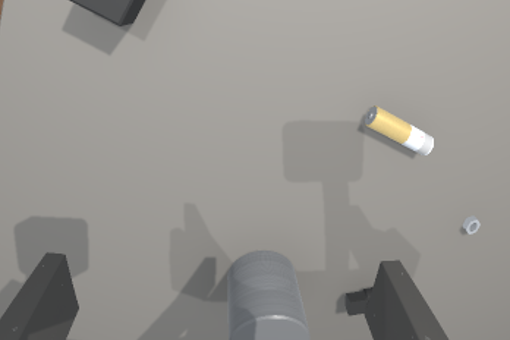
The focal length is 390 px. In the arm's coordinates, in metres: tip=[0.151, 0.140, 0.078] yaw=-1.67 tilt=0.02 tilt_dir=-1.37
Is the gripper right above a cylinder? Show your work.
Cylinder: at (265, 311)
Where the gripper would land: (222, 135)
Error right in the picture ≈ 0.027 m
Error up in the picture ≈ -0.088 m
Picture right, in the arm's axes = (cos(yaw), sin(yaw)) = (cos(-1.67), sin(-1.67)) = (-0.099, -0.995)
Picture up, in the arm's axes = (-sin(yaw), cos(yaw)) = (0.995, -0.099)
Move = error right × picture right + error up × picture up = 0.027 × (-0.099, -0.995) + (-0.088) × (0.995, -0.099) = (-0.090, -0.018) m
Target = tip + move = (0.151, 0.140) + (-0.090, -0.018) = (0.061, 0.122) m
Length of the move = √((-0.090)² + (-0.018)²) = 0.092 m
Lined up (within 0.02 m)? 0.092 ≥ 0.02, so no
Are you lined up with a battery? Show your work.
Battery: at (399, 131)
Where the gripper would land: (222, 135)
Error right in the picture ≈ 0.112 m
Error up in the picture ≈ 0.010 m
Picture right, in the arm's axes = (cos(yaw), sin(yaw)) = (cos(-1.67), sin(-1.67)) = (-0.099, -0.995)
Picture up, in the arm's axes = (-sin(yaw), cos(yaw)) = (0.995, -0.099)
Move = error right × picture right + error up × picture up = 0.112 × (-0.099, -0.995) + 0.010 × (0.995, -0.099) = (-0.001, -0.112) m
Target = tip + move = (0.151, 0.140) + (-0.001, -0.112) = (0.150, 0.028) m
Length of the move = √((-0.001)² + (-0.112)²) = 0.112 m
Lined up (within 0.02 m)? 0.112 ≥ 0.02, so no
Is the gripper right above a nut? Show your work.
Nut: at (474, 226)
Where the gripper would land: (222, 135)
Error right in the picture ≈ 0.208 m
Error up in the picture ≈ -0.072 m
Picture right, in the arm's axes = (cos(yaw), sin(yaw)) = (cos(-1.67), sin(-1.67)) = (-0.099, -0.995)
Picture up, in the arm's axes = (-sin(yaw), cos(yaw)) = (0.995, -0.099)
Move = error right × picture right + error up × picture up = 0.208 × (-0.099, -0.995) + (-0.072) × (0.995, -0.099) = (-0.092, -0.200) m
Target = tip + move = (0.151, 0.140) + (-0.092, -0.200) = (0.059, -0.060) m
Length of the move = √((-0.092)² + (-0.200)²) = 0.220 m
Lined up (within 0.02 m)? 0.220 ≥ 0.02, so no
